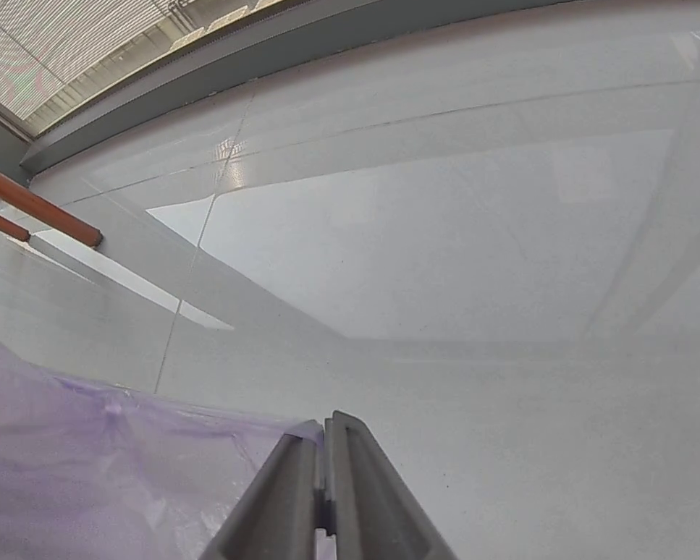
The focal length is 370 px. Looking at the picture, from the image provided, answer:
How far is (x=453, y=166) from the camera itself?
10.91 inches

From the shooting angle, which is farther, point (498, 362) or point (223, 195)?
point (223, 195)

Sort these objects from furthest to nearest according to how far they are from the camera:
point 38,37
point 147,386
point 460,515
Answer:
point 38,37, point 147,386, point 460,515

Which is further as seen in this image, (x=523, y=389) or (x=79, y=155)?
(x=79, y=155)

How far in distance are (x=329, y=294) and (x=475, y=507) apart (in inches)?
6.69

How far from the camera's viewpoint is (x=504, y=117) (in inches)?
10.81

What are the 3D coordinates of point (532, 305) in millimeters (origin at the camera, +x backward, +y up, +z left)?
(-219, -17, -111)

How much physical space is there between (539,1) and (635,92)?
15.1cm

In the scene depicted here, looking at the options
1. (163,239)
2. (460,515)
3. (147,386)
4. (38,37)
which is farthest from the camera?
(38,37)

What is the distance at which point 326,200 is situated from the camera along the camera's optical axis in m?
0.317

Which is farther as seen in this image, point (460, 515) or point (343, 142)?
point (343, 142)

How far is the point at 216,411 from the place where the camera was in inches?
11.52

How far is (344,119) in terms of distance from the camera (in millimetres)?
348

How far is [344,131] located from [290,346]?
0.676 ft

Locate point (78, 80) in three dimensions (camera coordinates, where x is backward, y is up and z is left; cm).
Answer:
(-57.3, 38.5, 54.4)

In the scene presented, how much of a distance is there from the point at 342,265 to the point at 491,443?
6.28 inches

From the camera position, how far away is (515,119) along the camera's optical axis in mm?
270

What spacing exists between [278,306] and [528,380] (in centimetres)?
18.6

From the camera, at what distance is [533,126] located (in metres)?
0.261

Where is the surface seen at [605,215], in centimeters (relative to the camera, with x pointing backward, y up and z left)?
(-21.7, 3.7, -16.7)

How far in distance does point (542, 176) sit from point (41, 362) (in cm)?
60.9

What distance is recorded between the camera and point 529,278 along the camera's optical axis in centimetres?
22.5

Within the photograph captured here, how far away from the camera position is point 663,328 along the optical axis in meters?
0.181
